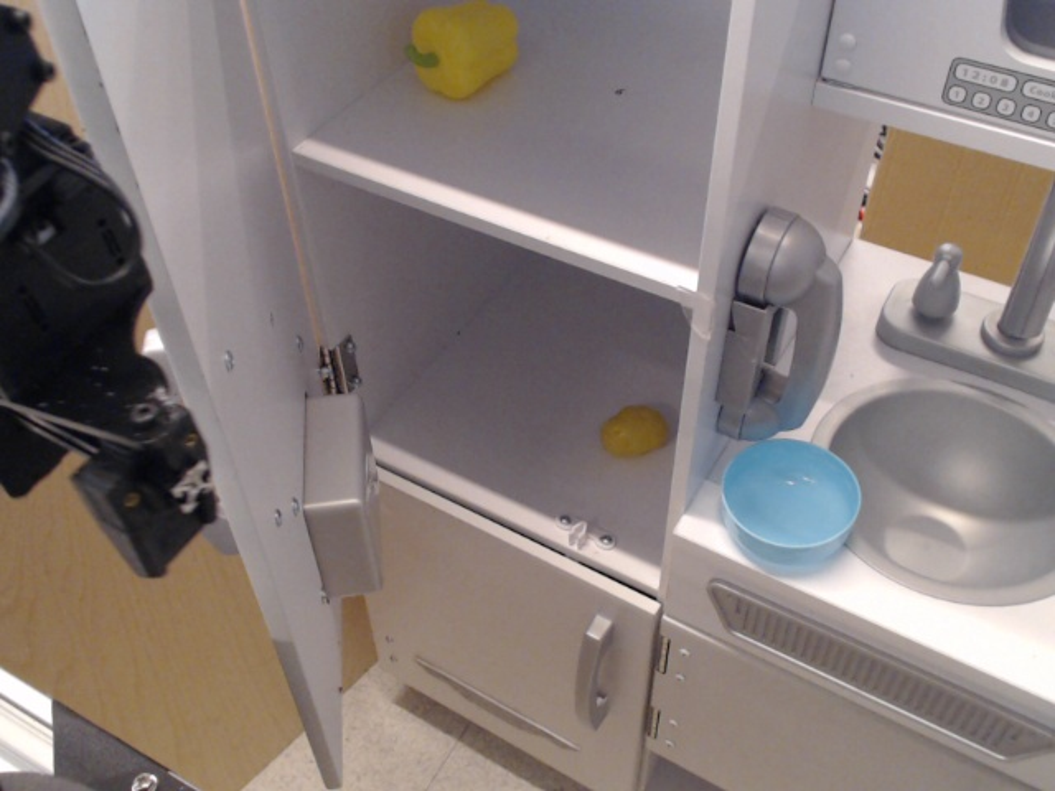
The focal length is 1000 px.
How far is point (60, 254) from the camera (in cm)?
22.1
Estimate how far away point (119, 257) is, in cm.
23.6
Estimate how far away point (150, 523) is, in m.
0.245
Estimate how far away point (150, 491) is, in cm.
24.0
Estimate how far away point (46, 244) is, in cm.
21.7
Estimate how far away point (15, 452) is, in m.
0.282
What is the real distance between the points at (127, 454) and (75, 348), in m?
0.029
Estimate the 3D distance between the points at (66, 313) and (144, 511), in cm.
5.0
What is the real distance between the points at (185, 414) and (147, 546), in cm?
3.7
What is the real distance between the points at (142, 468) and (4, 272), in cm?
5.3
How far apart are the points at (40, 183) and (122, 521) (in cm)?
7.9
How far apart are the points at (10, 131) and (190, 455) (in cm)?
8.0
